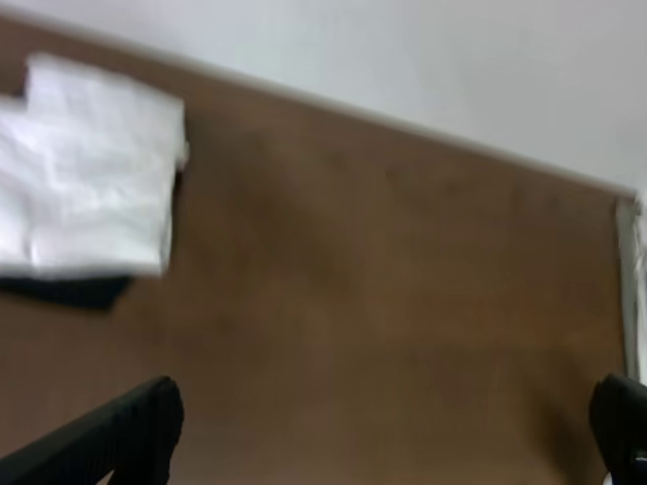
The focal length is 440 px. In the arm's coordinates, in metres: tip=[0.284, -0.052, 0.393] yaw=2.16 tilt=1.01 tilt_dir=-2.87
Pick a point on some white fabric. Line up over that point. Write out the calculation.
White fabric: pixel (69, 155)
Going straight down, the gripper lands at: (201, 450)
Error right in the image ≈ -0.170 m
Error up in the image ≈ 0.242 m
Image right, in the arm's axes = (cos(yaw), sin(yaw)) = (cos(2.16), sin(2.16)) = (-0.556, 0.831)
Image up, in the arm's axes = (-sin(yaw), cos(yaw)) = (-0.831, -0.556)
Move = error right * image right + error up * image up = -0.170 * (-0.556, 0.831) + 0.242 * (-0.831, -0.556) = (-0.107, -0.276) m
New position = tip + move = (0.284, -0.052) + (-0.107, -0.276) = (0.177, -0.328) m
Distance to move = sqrt((-0.107)^2 + (-0.276)^2) = 0.296 m
Lined up to begin with (within 0.02 m)? 0.296 >= 0.02, so no
